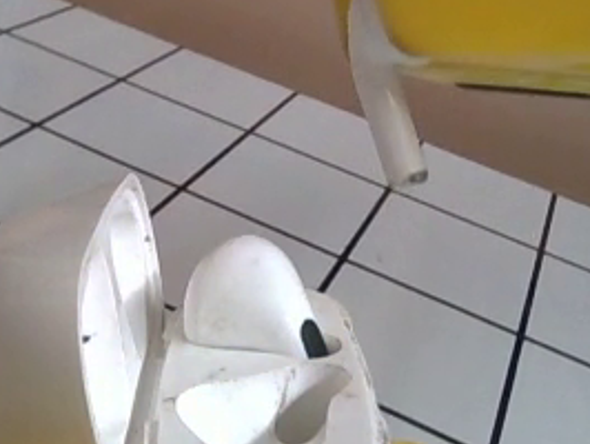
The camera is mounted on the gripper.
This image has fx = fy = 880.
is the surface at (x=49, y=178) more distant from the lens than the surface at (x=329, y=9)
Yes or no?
No.
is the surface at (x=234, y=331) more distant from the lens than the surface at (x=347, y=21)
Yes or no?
No.
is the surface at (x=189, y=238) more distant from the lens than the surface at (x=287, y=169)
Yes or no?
No.
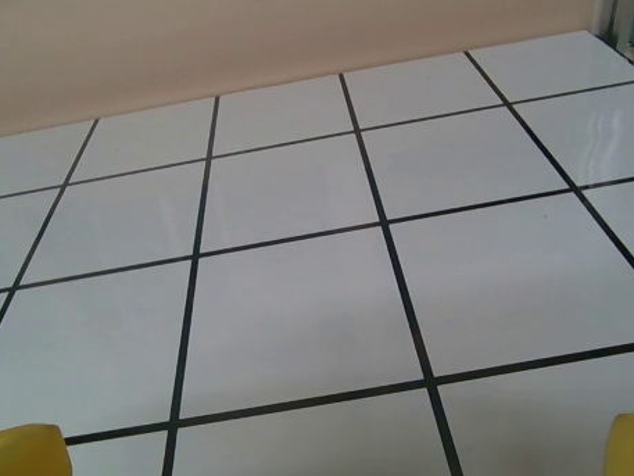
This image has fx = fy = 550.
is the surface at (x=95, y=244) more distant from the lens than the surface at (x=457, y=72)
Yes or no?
No.
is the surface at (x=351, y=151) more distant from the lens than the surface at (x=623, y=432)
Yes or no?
Yes.
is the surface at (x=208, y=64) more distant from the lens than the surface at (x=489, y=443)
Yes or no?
Yes.
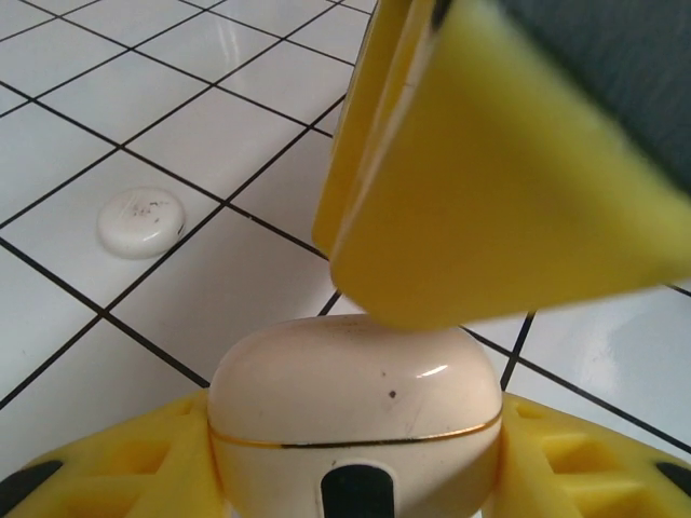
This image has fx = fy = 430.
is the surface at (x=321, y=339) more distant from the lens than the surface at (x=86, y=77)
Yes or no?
No.
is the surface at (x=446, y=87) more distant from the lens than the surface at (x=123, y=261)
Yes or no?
No.
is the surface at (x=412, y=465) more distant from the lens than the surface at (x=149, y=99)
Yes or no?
No.
